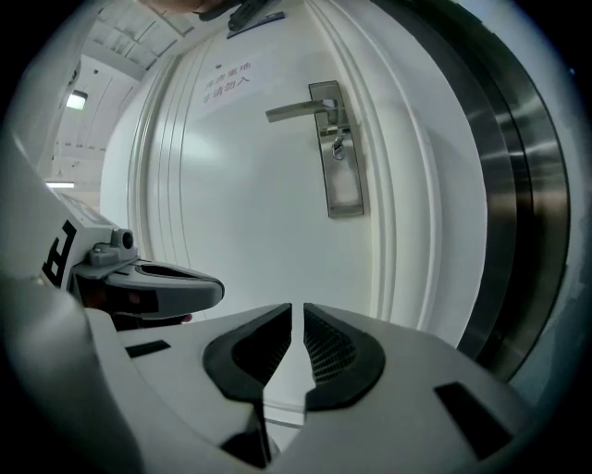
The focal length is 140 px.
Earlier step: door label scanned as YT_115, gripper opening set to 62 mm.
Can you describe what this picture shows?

A fisheye view past a gripper's pale jaws with black ribbed pads shows a white door with a lever handle, a key lock and a printed notice, with ceiling lights off to the left.

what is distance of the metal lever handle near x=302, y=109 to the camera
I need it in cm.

Roughly 19.3 centimetres.

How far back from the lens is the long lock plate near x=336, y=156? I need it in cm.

The camera is 24.3 centimetres from the long lock plate near x=336, y=156.

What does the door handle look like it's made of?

Silvery metal

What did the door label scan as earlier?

YT_115

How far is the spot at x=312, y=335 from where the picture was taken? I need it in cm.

Its depth is about 9.1 centimetres.

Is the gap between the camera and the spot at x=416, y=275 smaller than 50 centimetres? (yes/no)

Yes

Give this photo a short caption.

A robot gripper faces a closed white door with a lever handle.

